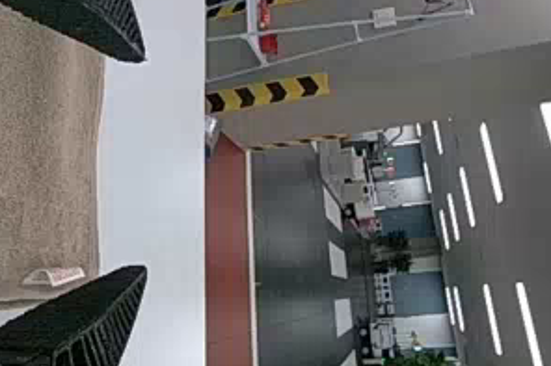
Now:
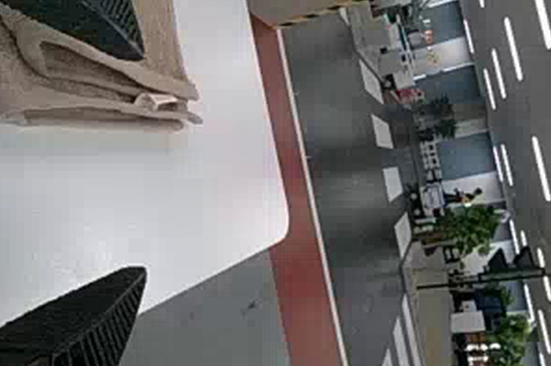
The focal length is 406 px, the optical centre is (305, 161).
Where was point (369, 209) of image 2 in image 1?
[315, 343]
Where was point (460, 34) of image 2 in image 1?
[420, 174]
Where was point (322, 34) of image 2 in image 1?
[291, 158]
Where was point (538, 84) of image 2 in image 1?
[490, 234]
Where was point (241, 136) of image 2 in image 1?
[164, 328]
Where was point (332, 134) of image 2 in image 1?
[286, 259]
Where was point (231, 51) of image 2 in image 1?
[176, 224]
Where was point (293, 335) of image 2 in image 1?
out of view
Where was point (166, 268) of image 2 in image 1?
out of view
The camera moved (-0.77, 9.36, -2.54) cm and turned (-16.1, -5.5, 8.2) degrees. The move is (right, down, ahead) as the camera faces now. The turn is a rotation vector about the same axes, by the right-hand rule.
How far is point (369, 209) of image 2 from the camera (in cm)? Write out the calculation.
Same point in image 1: (315, 343)
Lens distortion: small
Corrected for the turn = (315, 343) rotated by (16.1, 5.5, -8.2) degrees = (368, 214)
Disparity in y = 214 - 209 = 5 px, too small to triangulate
Estimated depth ≈ 509.0 cm
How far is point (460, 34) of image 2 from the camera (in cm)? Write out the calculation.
Same point in image 1: (420, 174)
Lens distortion: small
Corrected for the turn = (420, 174) rotated by (16.1, 5.5, -8.2) degrees = (461, 35)
Disparity in x = 461 - 460 = 1 px, too small to triangulate
Estimated depth ≈ 1110.6 cm
